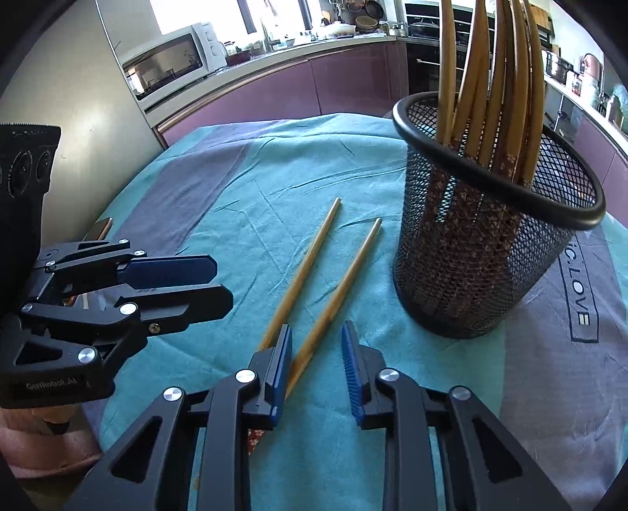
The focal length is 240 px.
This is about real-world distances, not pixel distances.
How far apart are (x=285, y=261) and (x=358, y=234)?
0.175 ft

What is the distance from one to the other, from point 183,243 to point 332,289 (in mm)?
144

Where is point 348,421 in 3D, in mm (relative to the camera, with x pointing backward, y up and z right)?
(-103, -74, 16)

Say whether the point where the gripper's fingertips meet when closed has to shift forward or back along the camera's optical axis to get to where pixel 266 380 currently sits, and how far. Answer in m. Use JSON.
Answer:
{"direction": "back", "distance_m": 0.050}

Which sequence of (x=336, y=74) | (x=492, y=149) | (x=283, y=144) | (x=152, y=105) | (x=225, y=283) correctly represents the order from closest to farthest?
(x=492, y=149), (x=225, y=283), (x=283, y=144), (x=152, y=105), (x=336, y=74)

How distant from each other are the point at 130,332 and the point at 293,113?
1017 mm

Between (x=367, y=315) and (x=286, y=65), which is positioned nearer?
(x=367, y=315)

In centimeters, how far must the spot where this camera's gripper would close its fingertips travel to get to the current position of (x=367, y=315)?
3.1

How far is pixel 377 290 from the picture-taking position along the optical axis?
13.9 centimetres

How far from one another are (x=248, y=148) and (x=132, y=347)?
25.3 cm

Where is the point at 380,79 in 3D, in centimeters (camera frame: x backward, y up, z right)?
(-137.0, 147.9, 50.3)

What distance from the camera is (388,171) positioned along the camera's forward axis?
195 mm

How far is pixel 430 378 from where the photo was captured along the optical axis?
10.5 cm

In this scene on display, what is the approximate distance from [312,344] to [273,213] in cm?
11.3

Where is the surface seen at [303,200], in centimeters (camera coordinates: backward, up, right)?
(-19.4, 6.0, -1.0)

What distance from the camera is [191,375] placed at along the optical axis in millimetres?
129

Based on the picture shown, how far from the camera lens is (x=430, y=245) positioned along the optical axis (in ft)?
0.29

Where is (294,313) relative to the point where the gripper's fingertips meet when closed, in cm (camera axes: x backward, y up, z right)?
(-1.2, 1.3, -1.3)

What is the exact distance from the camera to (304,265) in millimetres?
153

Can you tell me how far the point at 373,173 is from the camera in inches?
7.73

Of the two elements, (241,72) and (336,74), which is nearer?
(241,72)

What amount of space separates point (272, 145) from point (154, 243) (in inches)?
6.58

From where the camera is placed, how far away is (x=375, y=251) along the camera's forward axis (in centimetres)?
15.4

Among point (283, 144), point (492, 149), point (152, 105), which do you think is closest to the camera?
point (492, 149)

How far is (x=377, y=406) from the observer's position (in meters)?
0.07

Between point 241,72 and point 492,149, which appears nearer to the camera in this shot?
point 492,149

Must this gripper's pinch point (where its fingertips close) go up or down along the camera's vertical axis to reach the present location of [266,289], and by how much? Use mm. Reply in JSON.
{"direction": "up", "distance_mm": 26}
